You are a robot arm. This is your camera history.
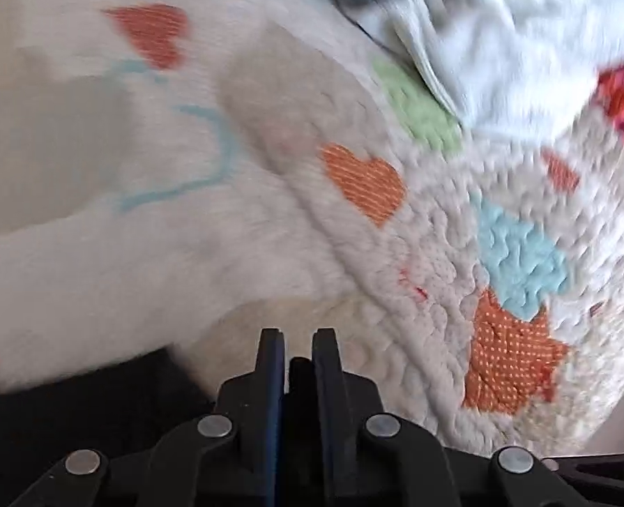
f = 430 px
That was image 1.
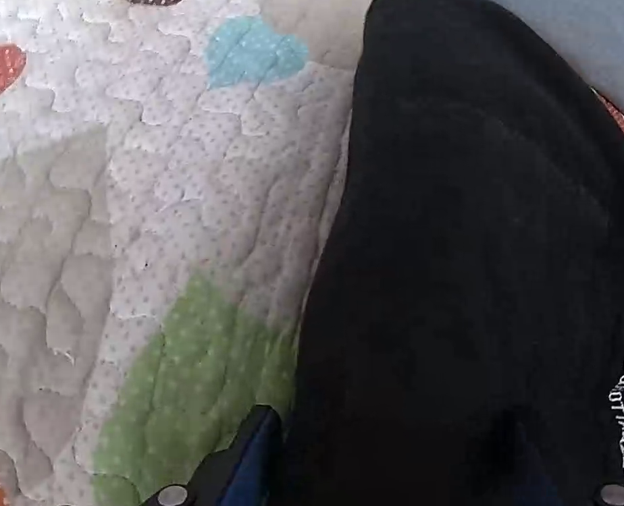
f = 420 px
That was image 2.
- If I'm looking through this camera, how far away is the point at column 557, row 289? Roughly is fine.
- 0.13 meters
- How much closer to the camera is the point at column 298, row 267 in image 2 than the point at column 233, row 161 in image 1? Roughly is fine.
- 0.08 meters
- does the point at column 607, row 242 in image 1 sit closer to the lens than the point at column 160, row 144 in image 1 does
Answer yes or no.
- no
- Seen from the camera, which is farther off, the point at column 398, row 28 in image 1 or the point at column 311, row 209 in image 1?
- the point at column 398, row 28 in image 1
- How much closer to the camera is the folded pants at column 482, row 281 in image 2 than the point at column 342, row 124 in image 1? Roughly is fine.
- 0.16 meters
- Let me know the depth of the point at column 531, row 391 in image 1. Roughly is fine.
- 0.25 meters
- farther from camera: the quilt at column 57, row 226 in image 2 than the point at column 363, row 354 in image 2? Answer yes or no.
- yes
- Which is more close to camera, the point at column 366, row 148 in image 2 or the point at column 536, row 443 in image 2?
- the point at column 536, row 443 in image 2
